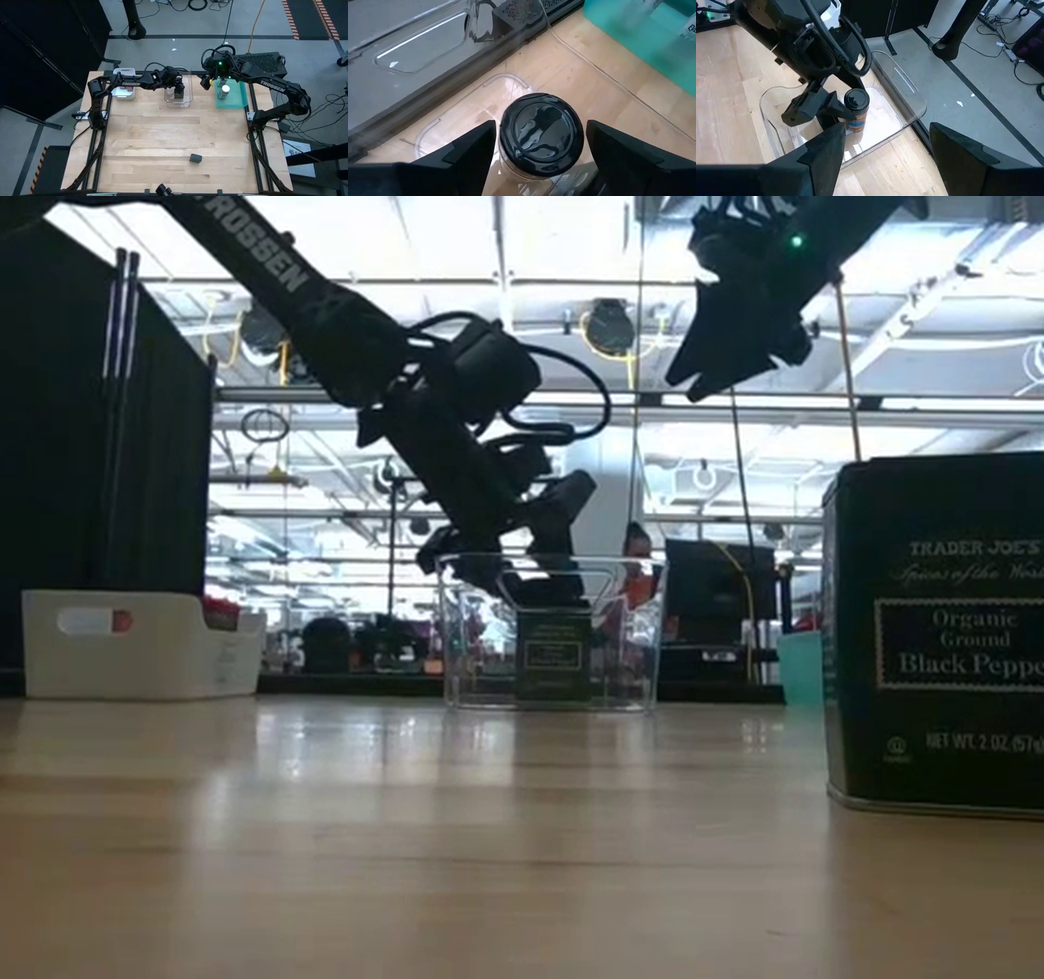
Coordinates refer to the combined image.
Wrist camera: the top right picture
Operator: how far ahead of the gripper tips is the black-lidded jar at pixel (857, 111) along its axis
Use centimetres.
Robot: Something like 17.2 cm.
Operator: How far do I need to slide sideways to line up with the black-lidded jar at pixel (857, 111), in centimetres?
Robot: Looks like 3.3 cm left.
